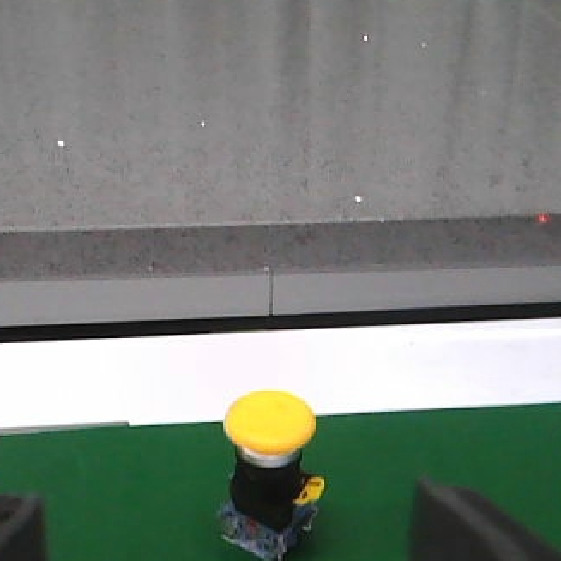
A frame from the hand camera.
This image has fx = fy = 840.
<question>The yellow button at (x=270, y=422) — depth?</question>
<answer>34.8 cm.</answer>
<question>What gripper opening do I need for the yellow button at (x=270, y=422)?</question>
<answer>3.8 cm.</answer>
